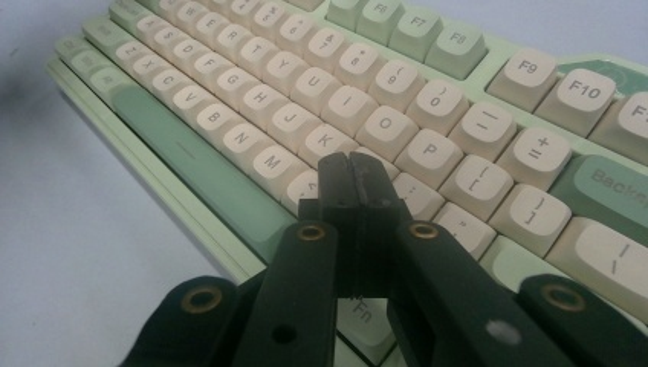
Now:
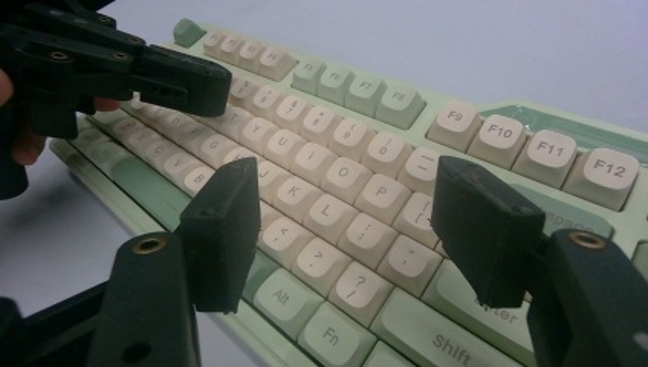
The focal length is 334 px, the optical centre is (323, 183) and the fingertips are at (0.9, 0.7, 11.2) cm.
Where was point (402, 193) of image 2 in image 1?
[455, 154]
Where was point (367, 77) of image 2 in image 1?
[420, 12]
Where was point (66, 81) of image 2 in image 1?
out of view
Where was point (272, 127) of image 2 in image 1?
[302, 64]
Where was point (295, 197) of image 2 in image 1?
[326, 148]
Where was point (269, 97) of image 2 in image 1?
[300, 28]
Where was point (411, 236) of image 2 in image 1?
[461, 205]
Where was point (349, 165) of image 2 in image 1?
[392, 116]
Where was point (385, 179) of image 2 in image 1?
[436, 136]
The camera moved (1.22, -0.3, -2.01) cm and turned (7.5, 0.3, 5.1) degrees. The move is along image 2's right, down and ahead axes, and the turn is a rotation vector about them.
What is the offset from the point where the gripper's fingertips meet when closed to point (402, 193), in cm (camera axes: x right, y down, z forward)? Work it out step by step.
Same point in image 1: (455, 154)
Lens distortion: small
Corrected for the turn = (455, 154) rotated by (-7.5, -0.3, -5.1) degrees = (451, 186)
Shift in x = 451 - 402 = 49 px
Pixels from centre = 451 - 323 = 128 px
Depth = (focal length * move right - pixels from centre * move ahead) / shift = (334 * 1.22 - 128 * (-2.01)) / 49 = (407.48 - (-257.28)) / 49 = 664.76 / 49 = 13.6 cm
Right of the camera = (x - centre x) * depth / focal length = (402 - 323) * 13.6 / 334 = 3.2 cm
Down from the camera = (y - centre y) * depth / focal length = (193 - 183) * 13.6 / 334 = 0.4 cm
From the fingertips = (right, down, depth) - fingertips = (3.2, 0.4, 13.6) - (0.9, 0.7, 11.2) = (2.3, -0.3, 2.4) cm
If I closed now, would that point be between the fingertips? no
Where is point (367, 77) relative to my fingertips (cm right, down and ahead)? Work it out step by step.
Same point in image 1: (420, 12)
Lens distortion: small
Corrected for the turn = (420, 12) rotated by (-7.5, -0.3, -5.1) degrees = (400, 57)
Shift in x = 400 - 367 = 33 px
Pixels from centre = 400 - 323 = 77 px
Depth = (focal length * move right - pixels from centre * move ahead) / shift = (334 * 1.22 - 77 * (-2.01)) / 33 = (407.48 - (-154.77)) / 33 = 562.25 / 33 = 17.0 cm
Right of the camera = (x - centre x) * depth / focal length = (367 - 323) * 17.0 / 334 = 2.2 cm
Down from the camera = (y - centre y) * depth / focal length = (77 - 183) * 17.0 / 334 = -5.4 cm
From the fingertips = (right, down, depth) - fingertips = (2.2, -5.4, 17.0) - (0.9, 0.7, 11.2) = (1.3, -6.1, 5.8) cm
If I closed now, would that point be between the fingertips? no
